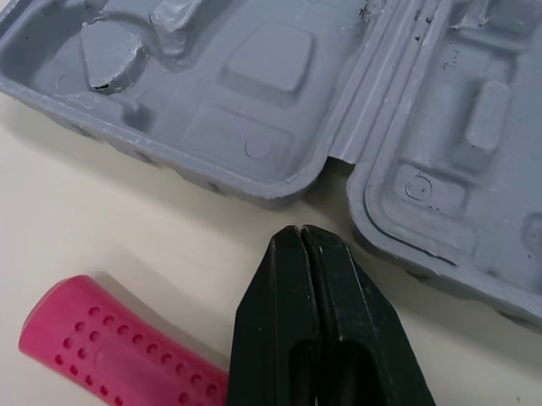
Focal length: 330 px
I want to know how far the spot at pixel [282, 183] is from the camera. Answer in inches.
3.3
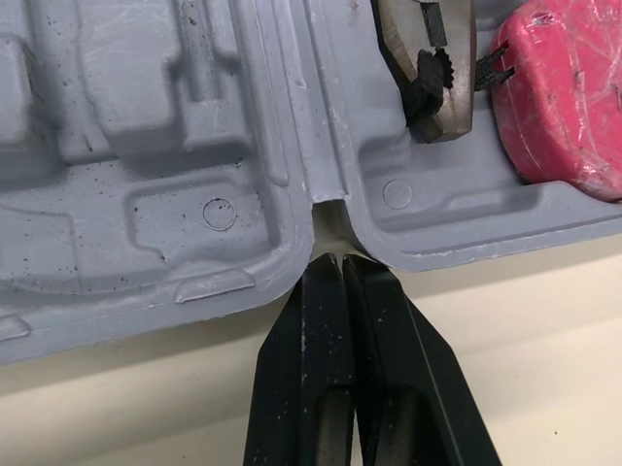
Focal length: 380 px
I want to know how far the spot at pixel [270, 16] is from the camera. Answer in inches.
3.3
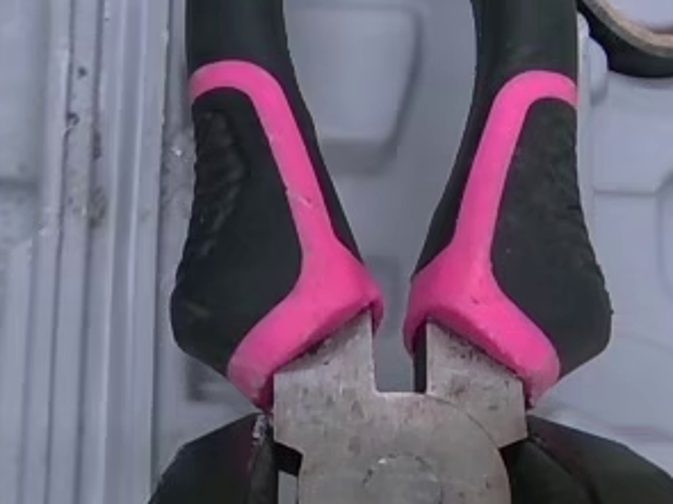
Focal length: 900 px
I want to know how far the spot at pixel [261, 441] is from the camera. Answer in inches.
3.4
